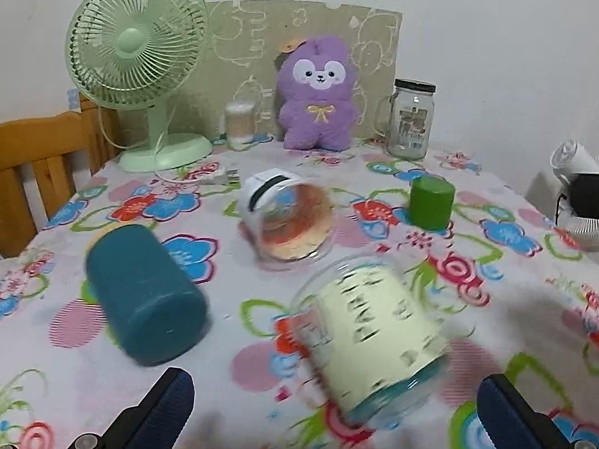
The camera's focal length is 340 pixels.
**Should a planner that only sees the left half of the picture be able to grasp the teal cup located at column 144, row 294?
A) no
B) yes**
B)

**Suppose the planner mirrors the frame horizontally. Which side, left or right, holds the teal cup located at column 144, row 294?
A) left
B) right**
B)

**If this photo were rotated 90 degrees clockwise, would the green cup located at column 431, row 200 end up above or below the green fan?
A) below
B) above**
A)

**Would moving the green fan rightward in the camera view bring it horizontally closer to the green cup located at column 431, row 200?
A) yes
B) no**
A)

